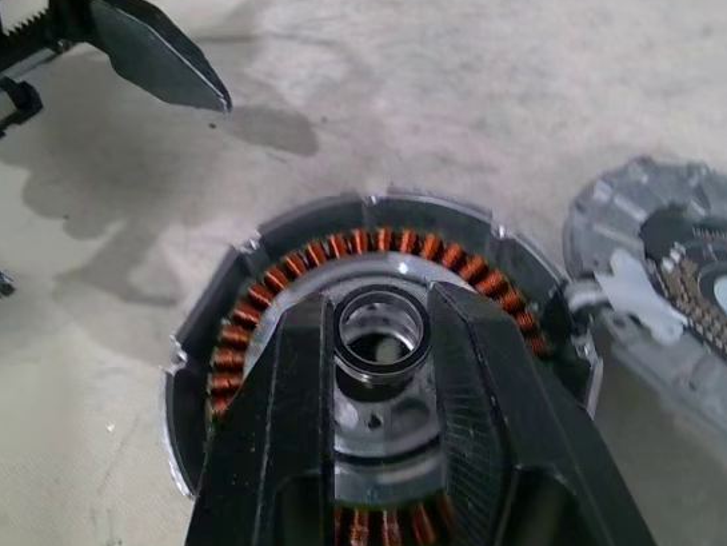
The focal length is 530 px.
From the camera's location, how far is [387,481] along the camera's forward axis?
103 mm

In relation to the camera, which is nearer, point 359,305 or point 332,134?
point 359,305

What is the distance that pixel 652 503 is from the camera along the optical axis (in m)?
0.119

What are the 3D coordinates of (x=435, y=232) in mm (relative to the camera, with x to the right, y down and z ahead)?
(18, -10, 136)

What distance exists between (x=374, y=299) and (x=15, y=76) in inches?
5.28

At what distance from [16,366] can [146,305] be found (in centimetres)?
4.2

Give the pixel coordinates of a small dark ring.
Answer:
(380, 331)

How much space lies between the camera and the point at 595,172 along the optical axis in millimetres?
173

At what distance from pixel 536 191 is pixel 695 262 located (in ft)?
0.167

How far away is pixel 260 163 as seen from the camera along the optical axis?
0.622ft

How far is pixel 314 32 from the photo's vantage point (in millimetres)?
230

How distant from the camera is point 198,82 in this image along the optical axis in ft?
0.485

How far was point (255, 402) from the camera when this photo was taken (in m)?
0.069

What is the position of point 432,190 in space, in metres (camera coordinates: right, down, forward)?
(0.023, -0.027, 0.175)

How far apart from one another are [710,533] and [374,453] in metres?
0.074

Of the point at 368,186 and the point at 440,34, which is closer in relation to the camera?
the point at 368,186

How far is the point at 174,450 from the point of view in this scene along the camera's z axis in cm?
11.1

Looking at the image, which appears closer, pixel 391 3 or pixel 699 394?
pixel 699 394
